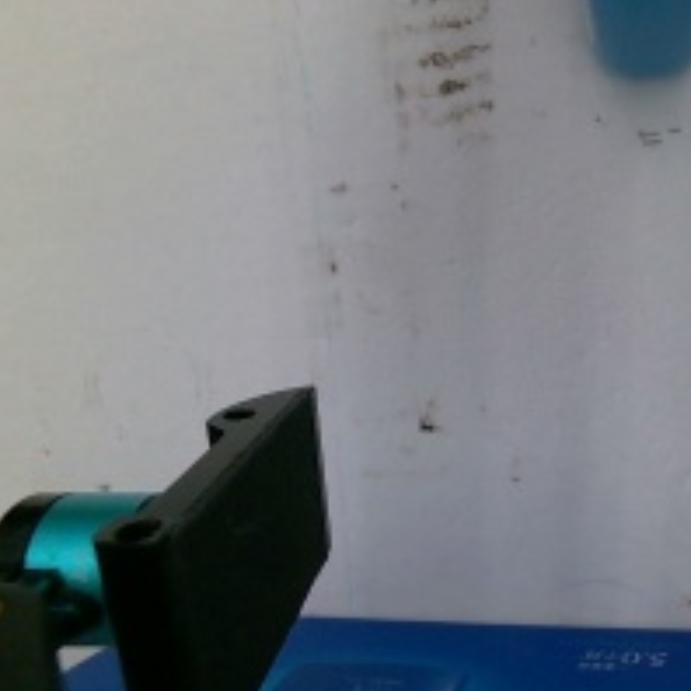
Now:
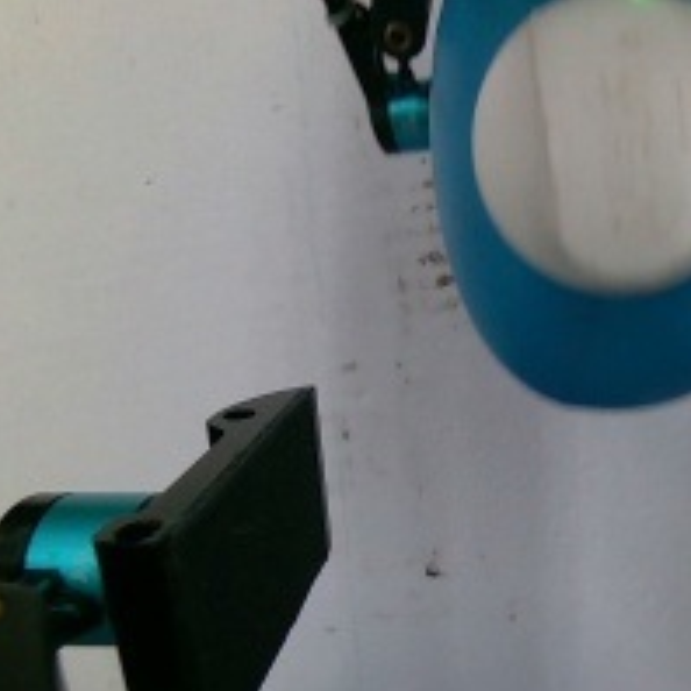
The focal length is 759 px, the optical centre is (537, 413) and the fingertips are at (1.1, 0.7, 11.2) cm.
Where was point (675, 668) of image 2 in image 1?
out of view
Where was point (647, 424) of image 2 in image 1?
[677, 263]
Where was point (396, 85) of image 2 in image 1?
out of view
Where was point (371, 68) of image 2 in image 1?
out of view
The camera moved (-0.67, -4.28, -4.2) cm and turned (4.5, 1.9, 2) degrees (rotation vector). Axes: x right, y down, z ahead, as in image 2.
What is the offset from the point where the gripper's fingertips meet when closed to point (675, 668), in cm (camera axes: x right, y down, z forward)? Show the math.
Same point in image 1: out of view, so can't triangulate
Depth by eye: about 34.7 cm
Right of the camera = (x - centre x) * depth / focal length = (675 - 537) * 34.7 / 759 = 6.3 cm
Down from the camera = (y - centre y) * depth / focal length = (668 - 413) * 34.7 / 759 = 11.7 cm
Offset = (right, down, depth) - fingertips = (6.3, 11.7, 34.7) - (1.1, 0.7, 11.2) = (5.2, 11.0, 23.5) cm
Between the fingers? no
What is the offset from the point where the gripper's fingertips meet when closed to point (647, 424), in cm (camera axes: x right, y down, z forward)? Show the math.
Same point in image 1: (677, 263)
Lens distortion: small
Corrected for the turn = (677, 263) rotated by (-4.5, -1.9, -2) degrees = (645, 320)
Shift in y = 320 - 424 = -104 px
Pixels from centre = 320 - 413 = -93 px
Depth = (focal length * move down - pixels from centre * move ahead) / shift = (759 * (-4.28) - (-93) * (-4.2)) / (-104) = (-3248.52 - 390.6) / (-104) = -3639.12 / (-104) = 35.0 cm
Right of the camera = (x - centre x) * depth / focal length = (647 - 537) * 35.0 / 759 = 5.1 cm
Down from the camera = (y - centre y) * depth / focal length = (424 - 413) * 35.0 / 759 = 0.5 cm
Offset = (right, down, depth) - fingertips = (5.1, 0.5, 35.0) - (1.1, 0.7, 11.2) = (4.0, -0.2, 23.8) cm
Between the fingers? no
